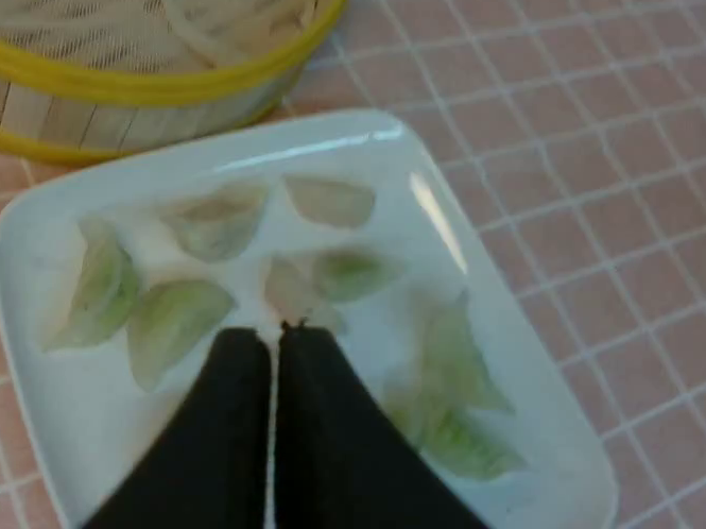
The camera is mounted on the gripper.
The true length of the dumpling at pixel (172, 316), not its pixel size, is 0.05 m.
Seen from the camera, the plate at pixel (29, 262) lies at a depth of 0.39 m.
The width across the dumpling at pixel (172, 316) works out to 0.03 m.
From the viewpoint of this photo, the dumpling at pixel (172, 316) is 0.41 m away.
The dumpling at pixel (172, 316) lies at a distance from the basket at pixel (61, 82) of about 0.11 m.
